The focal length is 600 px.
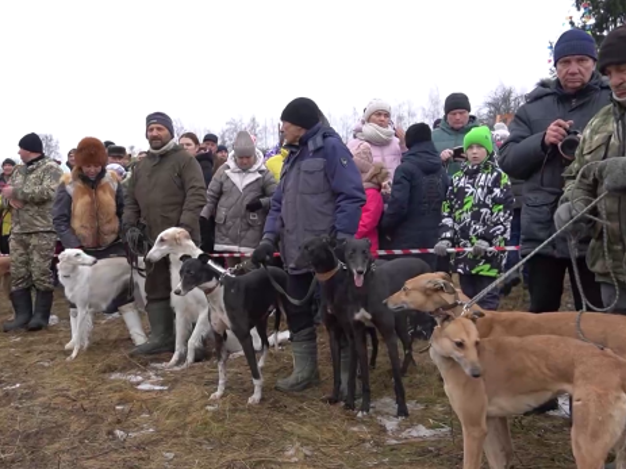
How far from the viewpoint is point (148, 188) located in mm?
6763

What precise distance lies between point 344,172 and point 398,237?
195 cm

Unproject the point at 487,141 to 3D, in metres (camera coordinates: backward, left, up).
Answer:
(-5.72, -1.59, 0.86)

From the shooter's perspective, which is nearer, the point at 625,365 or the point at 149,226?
the point at 625,365

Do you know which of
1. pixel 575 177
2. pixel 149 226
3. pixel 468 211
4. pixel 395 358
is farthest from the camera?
pixel 149 226

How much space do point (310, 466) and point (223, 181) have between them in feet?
13.6

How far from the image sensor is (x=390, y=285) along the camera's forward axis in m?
5.14

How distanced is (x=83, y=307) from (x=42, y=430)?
2613 millimetres

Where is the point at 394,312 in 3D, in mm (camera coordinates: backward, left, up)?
(-4934, -648, -635)

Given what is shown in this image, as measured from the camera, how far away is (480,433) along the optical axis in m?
3.18

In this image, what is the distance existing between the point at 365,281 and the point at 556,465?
69.0 inches

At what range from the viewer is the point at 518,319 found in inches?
145

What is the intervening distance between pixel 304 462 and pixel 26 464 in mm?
1832

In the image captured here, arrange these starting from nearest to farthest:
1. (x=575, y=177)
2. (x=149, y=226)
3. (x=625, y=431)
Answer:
(x=625, y=431), (x=575, y=177), (x=149, y=226)

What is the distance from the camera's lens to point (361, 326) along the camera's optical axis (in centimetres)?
472

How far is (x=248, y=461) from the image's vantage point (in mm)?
3831

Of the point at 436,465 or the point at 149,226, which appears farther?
the point at 149,226

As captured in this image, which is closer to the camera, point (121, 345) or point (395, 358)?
point (395, 358)

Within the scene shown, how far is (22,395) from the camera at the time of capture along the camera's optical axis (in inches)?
208

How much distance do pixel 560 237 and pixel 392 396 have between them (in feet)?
6.50

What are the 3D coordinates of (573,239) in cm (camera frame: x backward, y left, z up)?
(-365, -151, -3)

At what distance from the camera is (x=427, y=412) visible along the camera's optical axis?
4734mm

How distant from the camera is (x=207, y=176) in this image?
9763 mm
